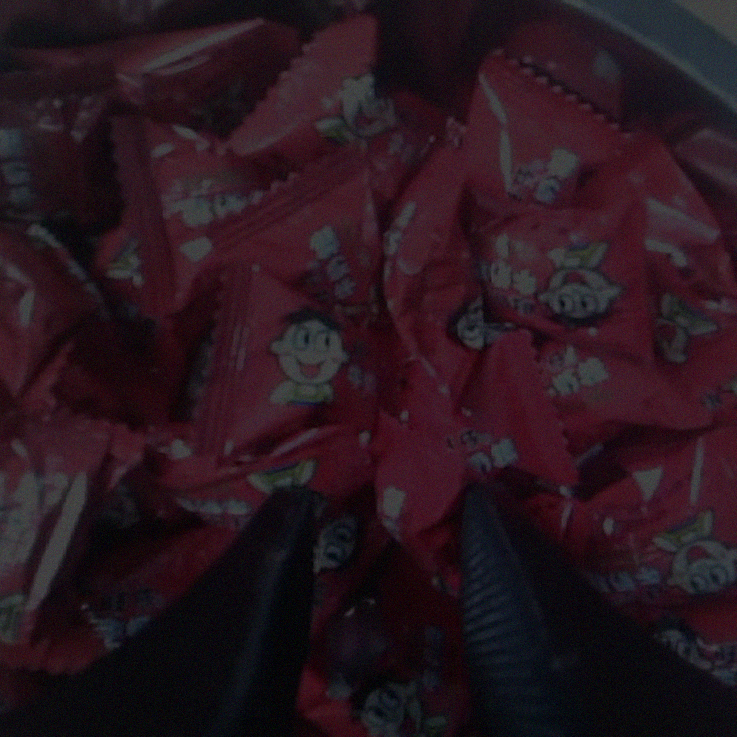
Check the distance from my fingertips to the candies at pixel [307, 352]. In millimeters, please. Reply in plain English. The straight-line distance between the gripper tips and the candies at pixel [307, 352] is 32 mm.
